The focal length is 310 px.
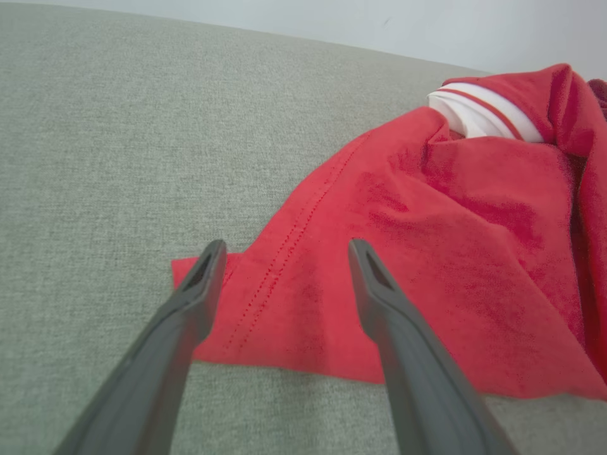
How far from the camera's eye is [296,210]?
0.151 metres

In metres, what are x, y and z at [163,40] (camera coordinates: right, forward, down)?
(-0.117, 0.242, -0.156)

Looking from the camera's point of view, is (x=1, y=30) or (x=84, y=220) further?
(x=1, y=30)

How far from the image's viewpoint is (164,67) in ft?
0.688

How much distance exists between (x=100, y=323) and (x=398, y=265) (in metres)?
0.128

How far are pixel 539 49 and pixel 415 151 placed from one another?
669 mm

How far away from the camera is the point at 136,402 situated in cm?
5.6

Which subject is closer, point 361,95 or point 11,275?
point 11,275

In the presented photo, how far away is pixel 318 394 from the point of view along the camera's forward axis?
0.387 feet

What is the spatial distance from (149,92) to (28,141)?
74mm

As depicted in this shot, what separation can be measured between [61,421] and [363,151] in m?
0.171

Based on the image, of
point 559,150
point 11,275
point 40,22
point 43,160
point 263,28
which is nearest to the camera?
point 11,275

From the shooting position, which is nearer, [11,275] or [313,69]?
[11,275]

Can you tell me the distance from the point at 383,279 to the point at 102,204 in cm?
12.4

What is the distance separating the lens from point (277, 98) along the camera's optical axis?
21.9 centimetres

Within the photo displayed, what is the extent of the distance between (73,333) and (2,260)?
0.043 m

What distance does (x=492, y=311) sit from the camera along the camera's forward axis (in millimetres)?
142

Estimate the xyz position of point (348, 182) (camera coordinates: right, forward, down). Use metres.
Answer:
(0.022, 0.159, -0.023)

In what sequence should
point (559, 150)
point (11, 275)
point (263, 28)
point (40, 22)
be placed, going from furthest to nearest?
point (263, 28) > point (40, 22) > point (559, 150) > point (11, 275)

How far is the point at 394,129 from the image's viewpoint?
18.7 cm

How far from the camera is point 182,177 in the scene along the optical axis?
152 millimetres

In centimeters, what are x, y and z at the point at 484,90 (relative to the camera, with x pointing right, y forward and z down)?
(12.2, 21.1, -9.3)

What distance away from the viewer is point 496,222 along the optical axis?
0.172 m
